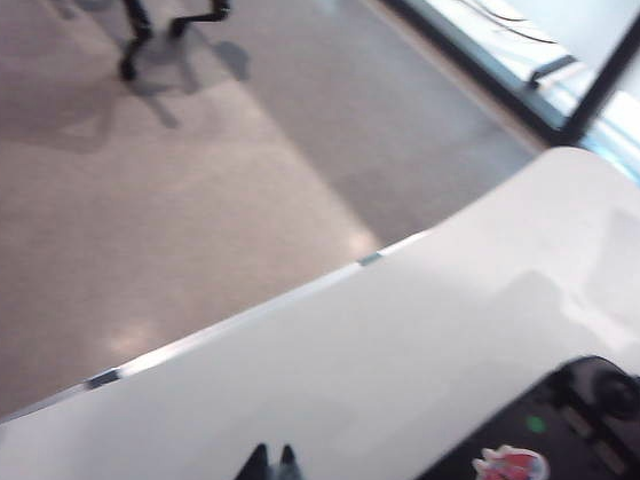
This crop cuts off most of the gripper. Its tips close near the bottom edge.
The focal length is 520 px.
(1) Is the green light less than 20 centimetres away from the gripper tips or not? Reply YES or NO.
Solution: NO.
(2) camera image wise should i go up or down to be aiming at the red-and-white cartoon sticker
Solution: Shift down.
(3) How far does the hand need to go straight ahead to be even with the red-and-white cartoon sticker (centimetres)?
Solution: About 13.6 centimetres.
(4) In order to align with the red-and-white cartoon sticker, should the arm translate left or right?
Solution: I'd say right.
